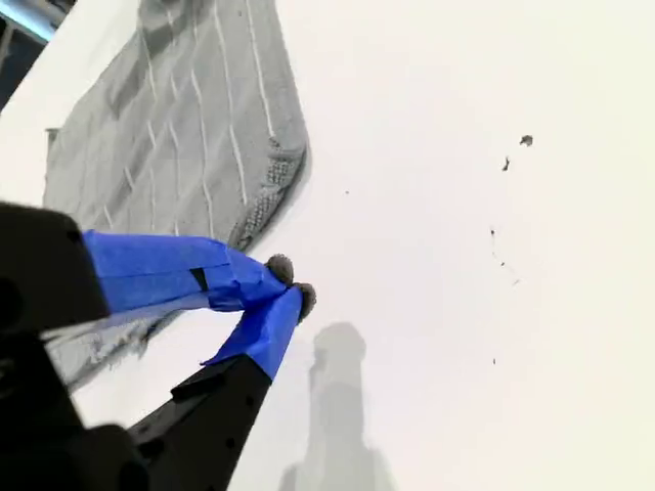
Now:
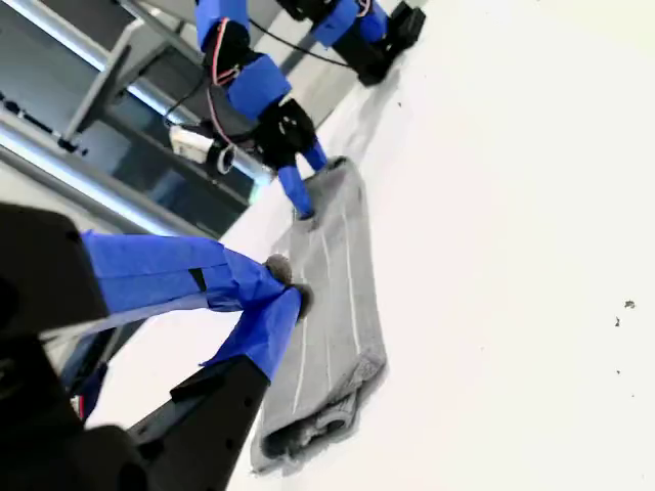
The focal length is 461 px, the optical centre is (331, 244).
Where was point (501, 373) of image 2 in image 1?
[374, 221]
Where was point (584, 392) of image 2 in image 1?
[461, 249]
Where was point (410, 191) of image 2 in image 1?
out of view
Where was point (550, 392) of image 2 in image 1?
[422, 246]
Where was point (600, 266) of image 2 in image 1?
[511, 89]
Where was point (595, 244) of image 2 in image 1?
[511, 59]
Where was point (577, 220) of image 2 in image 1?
[497, 23]
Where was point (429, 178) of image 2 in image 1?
out of view
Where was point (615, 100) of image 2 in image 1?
out of view
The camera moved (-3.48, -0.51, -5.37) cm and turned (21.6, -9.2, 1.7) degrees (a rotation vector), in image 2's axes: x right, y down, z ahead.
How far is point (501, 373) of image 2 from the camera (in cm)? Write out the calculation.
In image 1: (374, 221)
Lens distortion: small
Without the rotation = (374, 221) rotated by (-21.6, 9.2, -1.7) degrees = (458, 400)
Disparity in x = 458 − 501 = -43 px
Pixels from centre = 458 − 331 = 127 px
Depth = (focal length × move right − pixels from centre × move ahead) / disparity = (461 × (-3.48) − 127 × (-5.37)) / (-43) = (-1604.28 − (-681.99)) / (-43) = -922.29 / (-43) = 21.4 cm
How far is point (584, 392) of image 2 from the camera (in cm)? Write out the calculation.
In image 1: (461, 249)
Lens distortion: small
Without the rotation = (461, 249) rotated by (-21.6, 9.2, -1.7) degrees = (564, 433)
Disparity in y = 433 − 392 = 41 px
Pixels from centre = 433 − 244 = 189 px
Depth = (focal length × move down − pixels from centre × move ahead) / disparity = (461 × (-0.51) − 189 × (-5.37)) / 41 = (-235.11 − (-1014.93)) / 41 = 779.82 / 41 = 19.0 cm
